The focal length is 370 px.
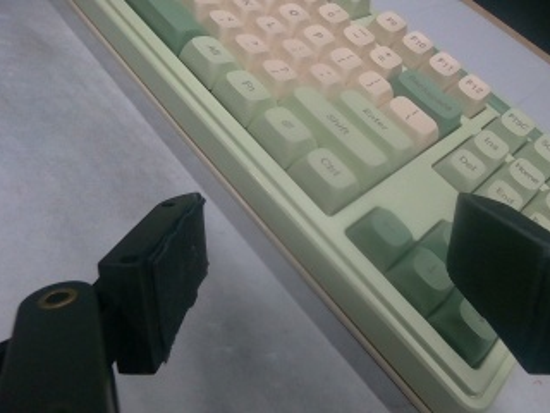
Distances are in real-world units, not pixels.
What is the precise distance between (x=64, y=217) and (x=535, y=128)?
0.702 ft

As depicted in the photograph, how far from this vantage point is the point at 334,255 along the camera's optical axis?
0.121 meters

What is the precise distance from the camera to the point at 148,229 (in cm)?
7.7

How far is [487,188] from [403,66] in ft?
0.263

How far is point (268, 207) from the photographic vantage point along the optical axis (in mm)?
132

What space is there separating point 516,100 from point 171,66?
256mm

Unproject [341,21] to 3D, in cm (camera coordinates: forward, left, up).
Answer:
(18.6, -3.4, 9.4)

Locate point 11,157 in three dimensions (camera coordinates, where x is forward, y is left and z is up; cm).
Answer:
(13.2, 9.1, 1.7)

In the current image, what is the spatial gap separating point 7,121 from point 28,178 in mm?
28

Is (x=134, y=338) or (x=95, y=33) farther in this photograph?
(x=95, y=33)

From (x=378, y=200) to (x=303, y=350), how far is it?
5.9cm

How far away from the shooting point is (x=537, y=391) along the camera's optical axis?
132 mm

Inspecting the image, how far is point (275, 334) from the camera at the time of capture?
120mm

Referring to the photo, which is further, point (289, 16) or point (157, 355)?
point (289, 16)

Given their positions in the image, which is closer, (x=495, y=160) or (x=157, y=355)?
(x=157, y=355)

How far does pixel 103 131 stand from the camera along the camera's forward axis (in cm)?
14.9

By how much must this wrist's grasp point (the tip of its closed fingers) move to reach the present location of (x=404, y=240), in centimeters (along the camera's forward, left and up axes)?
(1.0, -2.8, -0.7)

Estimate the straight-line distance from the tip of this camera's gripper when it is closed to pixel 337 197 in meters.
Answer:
0.019

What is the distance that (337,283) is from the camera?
0.121 metres

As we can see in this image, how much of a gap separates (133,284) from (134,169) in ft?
0.284

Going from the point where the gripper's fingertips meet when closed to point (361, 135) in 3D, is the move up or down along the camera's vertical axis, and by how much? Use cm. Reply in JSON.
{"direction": "up", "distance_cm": 3.2}

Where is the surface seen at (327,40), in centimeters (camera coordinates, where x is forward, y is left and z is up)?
(17.6, -2.5, 8.0)

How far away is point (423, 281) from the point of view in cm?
11.2

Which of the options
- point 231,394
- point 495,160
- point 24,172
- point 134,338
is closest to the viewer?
point 134,338

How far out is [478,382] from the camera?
105mm

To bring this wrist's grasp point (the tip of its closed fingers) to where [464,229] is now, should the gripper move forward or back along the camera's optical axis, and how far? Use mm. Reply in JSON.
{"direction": "back", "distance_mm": 22}

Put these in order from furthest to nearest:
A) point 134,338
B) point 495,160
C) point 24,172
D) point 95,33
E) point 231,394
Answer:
point 95,33, point 495,160, point 24,172, point 231,394, point 134,338
